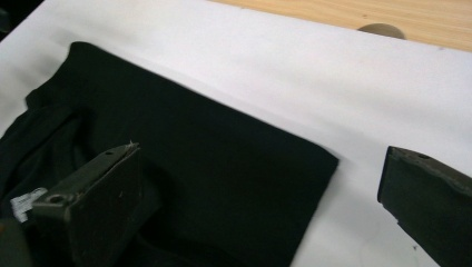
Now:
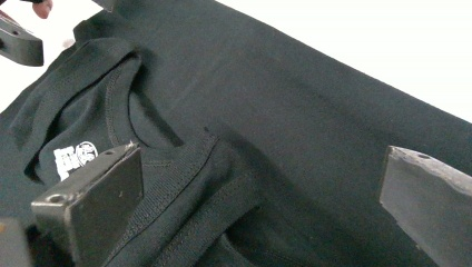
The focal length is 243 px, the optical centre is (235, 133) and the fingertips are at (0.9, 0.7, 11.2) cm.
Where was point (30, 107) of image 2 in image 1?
out of view
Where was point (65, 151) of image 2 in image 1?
[21, 198]
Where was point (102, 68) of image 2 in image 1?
[49, 129]
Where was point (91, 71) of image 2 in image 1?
[40, 133]
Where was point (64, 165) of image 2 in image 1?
[20, 208]
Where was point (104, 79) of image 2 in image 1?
[51, 138]
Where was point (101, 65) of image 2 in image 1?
[48, 127]
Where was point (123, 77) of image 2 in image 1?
[66, 134]
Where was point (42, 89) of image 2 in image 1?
[0, 153]
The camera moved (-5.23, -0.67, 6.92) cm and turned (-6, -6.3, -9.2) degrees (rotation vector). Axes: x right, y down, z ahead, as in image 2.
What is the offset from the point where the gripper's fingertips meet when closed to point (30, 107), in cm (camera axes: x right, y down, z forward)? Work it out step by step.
In image 1: out of view, so can't triangulate
Depth by eye ≈ 19.8 cm
Right of the camera ≈ -16.9 cm
Down from the camera ≈ -2.2 cm
From the fingertips = (right, down, depth) - fingertips = (-16.9, -2.2, 19.8) - (0.9, 0.7, 11.2) = (-17.8, -2.9, 8.6) cm
Would closing now pinch that exact spot? no
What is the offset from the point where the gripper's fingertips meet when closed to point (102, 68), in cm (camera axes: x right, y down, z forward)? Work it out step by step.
In image 1: (49, 129)
Lens distortion: small, but the point shifts too little to triangulate reliably
Depth by eye ≈ 20.2 cm
Right of the camera = (x - centre x) × depth / focal length = (102 - 235) × 20.2 / 243 = -11.1 cm
Down from the camera = (y - centre y) × depth / focal length = (68 - 133) × 20.2 / 243 = -5.4 cm
From the fingertips = (right, down, depth) - fingertips = (-11.1, -5.4, 20.2) - (0.9, 0.7, 11.2) = (-12.0, -6.1, 9.0) cm
Would closing now pinch that exact spot? no
